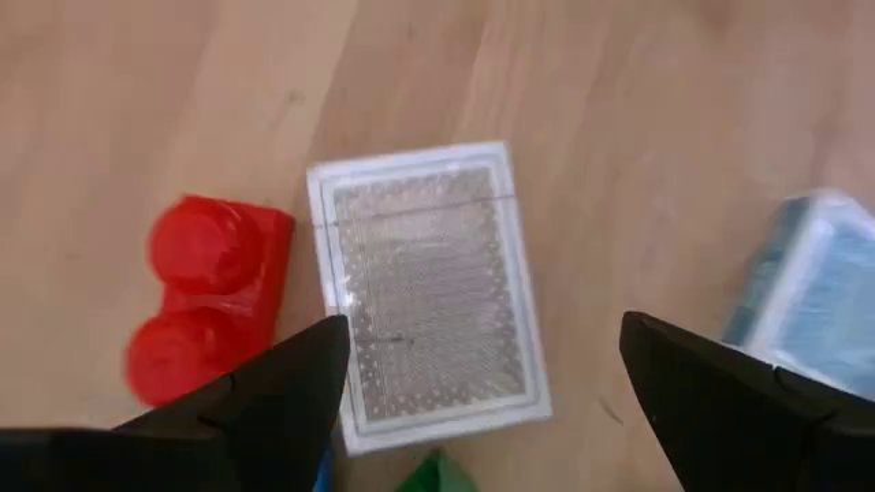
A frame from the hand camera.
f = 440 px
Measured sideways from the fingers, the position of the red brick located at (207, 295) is 7.3 cm to the left.
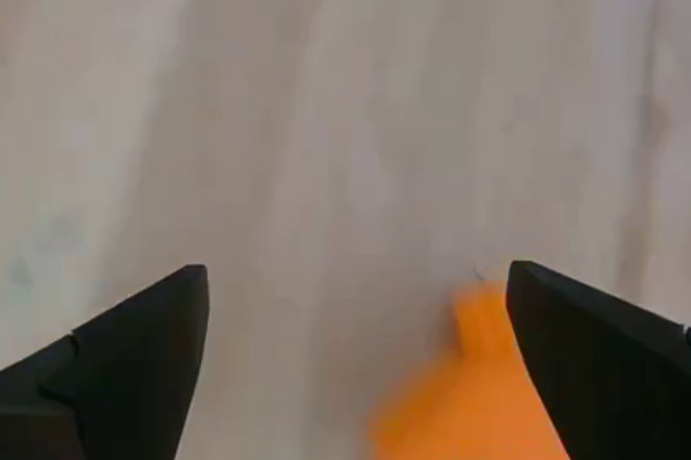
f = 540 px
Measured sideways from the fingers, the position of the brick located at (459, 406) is 4.2 cm to the right.
